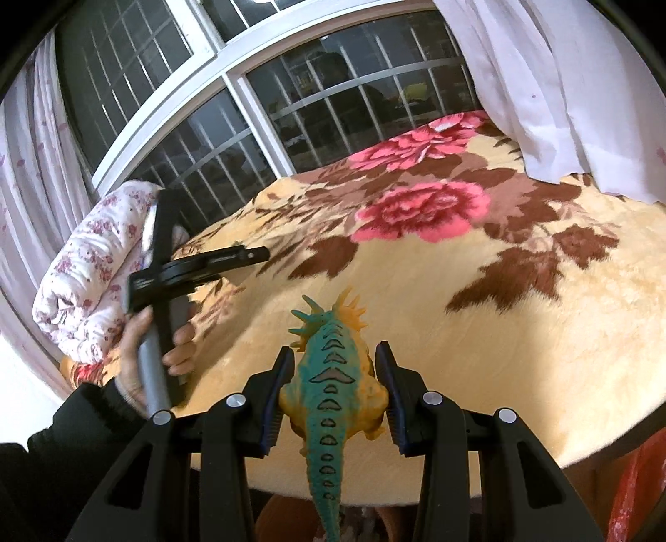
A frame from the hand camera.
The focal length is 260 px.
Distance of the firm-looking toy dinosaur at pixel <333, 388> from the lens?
82 millimeters
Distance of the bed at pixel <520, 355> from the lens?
126 millimeters
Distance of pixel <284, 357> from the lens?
106 millimeters
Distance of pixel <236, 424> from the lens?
68 millimeters
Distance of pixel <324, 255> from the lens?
364 millimeters
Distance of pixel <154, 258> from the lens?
185 millimeters
